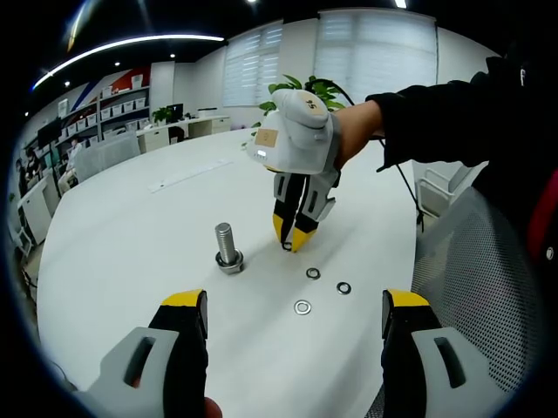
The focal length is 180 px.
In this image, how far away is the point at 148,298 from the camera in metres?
0.163

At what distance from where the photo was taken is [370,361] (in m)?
0.131

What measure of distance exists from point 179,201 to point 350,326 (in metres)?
0.397

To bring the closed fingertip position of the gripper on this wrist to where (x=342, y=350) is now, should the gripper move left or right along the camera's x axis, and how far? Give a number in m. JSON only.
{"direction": "right", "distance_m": 0.050}

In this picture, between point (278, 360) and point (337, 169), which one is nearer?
point (278, 360)

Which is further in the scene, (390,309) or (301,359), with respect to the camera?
(301,359)

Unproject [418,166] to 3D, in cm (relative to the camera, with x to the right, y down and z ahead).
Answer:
(163.2, -58.6, 188.6)

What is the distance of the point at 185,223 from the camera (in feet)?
0.975

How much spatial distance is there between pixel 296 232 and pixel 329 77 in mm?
2865

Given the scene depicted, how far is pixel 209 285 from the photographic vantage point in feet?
0.663

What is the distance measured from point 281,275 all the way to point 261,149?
156 millimetres

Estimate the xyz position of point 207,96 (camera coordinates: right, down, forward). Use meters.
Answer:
(-2.138, -3.029, 3.754)

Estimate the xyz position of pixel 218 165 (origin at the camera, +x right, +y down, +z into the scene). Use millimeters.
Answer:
(-233, -152, 553)

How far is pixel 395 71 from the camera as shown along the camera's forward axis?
1.589 m

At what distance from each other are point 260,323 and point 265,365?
48 mm

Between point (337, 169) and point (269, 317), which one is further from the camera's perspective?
point (337, 169)

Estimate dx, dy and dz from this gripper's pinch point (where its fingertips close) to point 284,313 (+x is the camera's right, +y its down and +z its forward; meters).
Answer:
(-0.010, 0.053, 0.067)

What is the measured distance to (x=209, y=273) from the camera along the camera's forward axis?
217 mm

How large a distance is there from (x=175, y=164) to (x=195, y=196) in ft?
1.016

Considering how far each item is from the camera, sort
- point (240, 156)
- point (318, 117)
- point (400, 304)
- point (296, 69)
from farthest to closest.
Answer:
point (296, 69)
point (240, 156)
point (318, 117)
point (400, 304)

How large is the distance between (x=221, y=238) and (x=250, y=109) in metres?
3.761

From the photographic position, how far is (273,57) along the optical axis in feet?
8.114

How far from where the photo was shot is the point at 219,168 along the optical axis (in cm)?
53.5

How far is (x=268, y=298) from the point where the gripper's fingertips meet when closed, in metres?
0.097

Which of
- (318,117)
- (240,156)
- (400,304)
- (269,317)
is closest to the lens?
(400,304)

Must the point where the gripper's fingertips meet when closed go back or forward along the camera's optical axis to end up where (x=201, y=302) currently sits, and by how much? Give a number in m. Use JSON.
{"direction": "back", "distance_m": 0.028}

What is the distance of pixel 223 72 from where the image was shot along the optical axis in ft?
10.506
